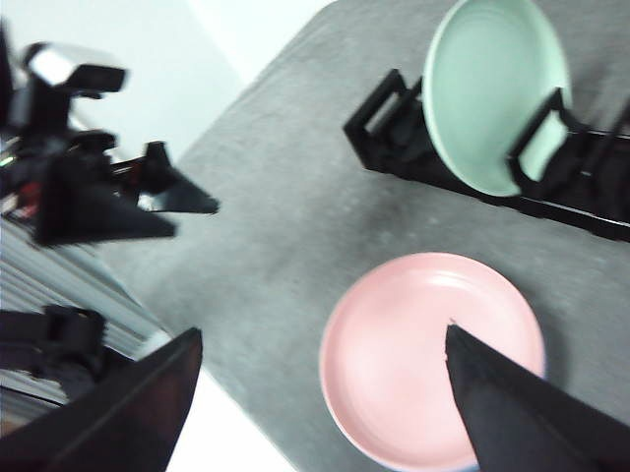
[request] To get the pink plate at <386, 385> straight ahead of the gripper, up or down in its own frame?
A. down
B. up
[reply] A.
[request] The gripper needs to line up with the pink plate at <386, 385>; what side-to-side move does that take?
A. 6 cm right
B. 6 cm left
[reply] A.
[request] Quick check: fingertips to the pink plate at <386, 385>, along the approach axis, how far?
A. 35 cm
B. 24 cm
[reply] B.
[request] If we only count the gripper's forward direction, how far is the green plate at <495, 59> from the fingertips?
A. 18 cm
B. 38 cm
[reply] B.
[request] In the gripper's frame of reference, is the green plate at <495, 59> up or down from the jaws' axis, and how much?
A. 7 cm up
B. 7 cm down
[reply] A.
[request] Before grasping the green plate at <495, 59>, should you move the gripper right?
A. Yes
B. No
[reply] A.
